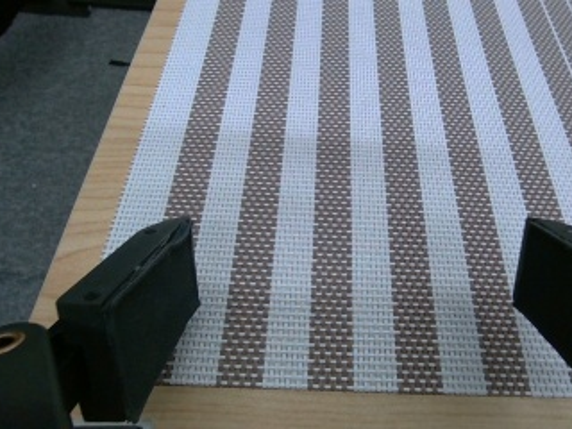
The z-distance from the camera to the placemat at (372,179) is 4.9 inches.
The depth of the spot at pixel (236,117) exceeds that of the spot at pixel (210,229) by 0.8 inches.
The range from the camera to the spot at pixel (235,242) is 4.5 inches.
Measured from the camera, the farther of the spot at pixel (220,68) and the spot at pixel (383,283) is the spot at pixel (220,68).
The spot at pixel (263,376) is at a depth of 3.8 inches.
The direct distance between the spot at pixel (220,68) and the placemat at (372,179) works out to 2.9 inches.
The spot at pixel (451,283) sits 4.2 inches from the camera.
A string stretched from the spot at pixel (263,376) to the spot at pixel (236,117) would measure 3.4 inches.
